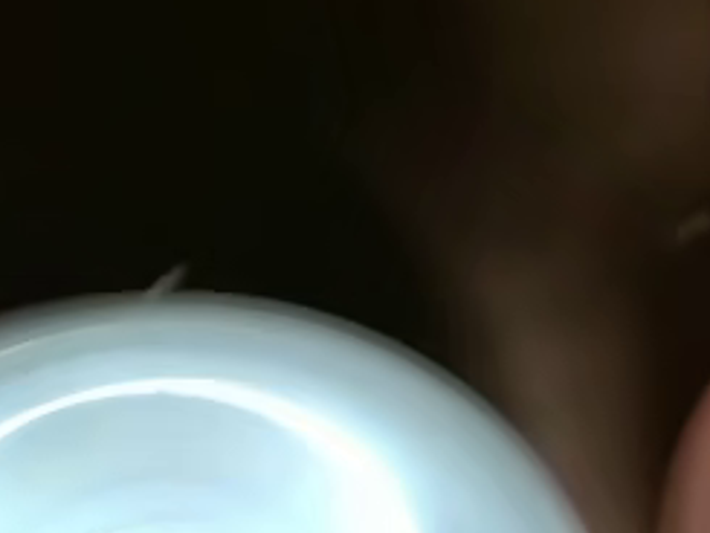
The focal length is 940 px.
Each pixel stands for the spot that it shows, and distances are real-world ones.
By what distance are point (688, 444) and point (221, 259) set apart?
9.2cm

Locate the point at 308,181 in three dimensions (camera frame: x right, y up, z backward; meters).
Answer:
(-0.007, 0.014, -0.161)

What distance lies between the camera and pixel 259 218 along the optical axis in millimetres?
160

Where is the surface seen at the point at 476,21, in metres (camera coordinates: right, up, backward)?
(0.022, 0.043, -0.163)

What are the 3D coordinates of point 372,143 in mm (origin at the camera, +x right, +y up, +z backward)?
(3, 21, -162)

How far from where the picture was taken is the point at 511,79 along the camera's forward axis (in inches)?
6.50

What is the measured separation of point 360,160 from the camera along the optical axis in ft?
0.532

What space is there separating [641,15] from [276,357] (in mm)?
90

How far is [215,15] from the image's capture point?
15.6 centimetres

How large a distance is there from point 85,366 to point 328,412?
0.038 meters

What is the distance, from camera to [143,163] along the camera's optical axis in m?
0.157

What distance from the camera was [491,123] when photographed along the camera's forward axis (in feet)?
0.542

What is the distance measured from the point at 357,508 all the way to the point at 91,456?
0.043 m

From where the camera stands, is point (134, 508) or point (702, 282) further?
point (702, 282)

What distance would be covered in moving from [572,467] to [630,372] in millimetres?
21

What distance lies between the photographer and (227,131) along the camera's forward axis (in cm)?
15.8

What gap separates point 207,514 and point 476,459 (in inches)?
1.84

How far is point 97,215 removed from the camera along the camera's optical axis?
0.512 feet

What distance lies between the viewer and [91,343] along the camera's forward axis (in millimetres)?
152
